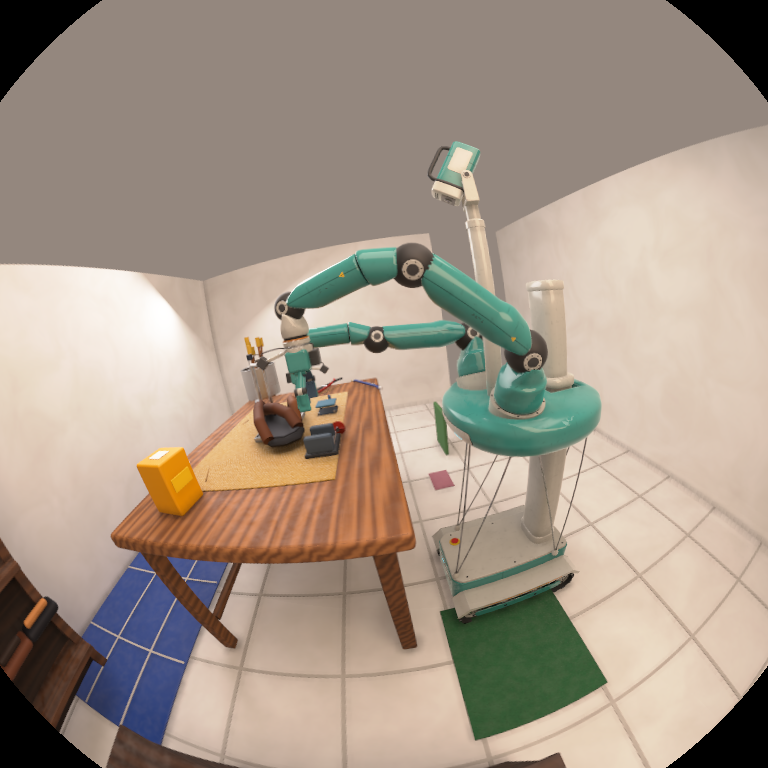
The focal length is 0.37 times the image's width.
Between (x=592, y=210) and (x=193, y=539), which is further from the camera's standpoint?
(x=592, y=210)

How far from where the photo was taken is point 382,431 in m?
1.094

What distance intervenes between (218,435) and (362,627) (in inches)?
45.54

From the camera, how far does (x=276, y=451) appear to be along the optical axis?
103.2cm

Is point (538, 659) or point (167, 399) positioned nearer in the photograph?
point (538, 659)

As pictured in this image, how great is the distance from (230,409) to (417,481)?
264.8cm

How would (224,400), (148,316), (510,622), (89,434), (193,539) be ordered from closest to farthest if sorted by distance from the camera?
1. (193,539)
2. (510,622)
3. (89,434)
4. (148,316)
5. (224,400)

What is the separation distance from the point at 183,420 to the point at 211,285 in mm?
1706

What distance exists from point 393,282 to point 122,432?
9.970ft

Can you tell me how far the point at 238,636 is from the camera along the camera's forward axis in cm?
83.1

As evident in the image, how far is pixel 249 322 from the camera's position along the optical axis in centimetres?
311.8

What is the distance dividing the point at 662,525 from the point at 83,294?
387.4cm

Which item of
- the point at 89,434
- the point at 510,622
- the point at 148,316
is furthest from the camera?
the point at 148,316

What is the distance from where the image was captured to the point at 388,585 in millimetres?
654

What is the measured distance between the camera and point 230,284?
298.2 centimetres

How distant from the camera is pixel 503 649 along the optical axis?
0.683 meters

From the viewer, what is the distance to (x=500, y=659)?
644mm

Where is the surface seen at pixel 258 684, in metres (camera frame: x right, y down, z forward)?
(-0.497, 1.190, 0.602)

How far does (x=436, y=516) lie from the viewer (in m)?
1.582

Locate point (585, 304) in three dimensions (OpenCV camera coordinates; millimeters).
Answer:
(1694, -668, 1938)

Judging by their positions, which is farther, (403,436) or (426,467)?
(403,436)

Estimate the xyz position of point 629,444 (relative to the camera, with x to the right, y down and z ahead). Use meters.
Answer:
(1.903, 0.469, 1.620)

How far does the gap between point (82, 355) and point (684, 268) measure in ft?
12.379
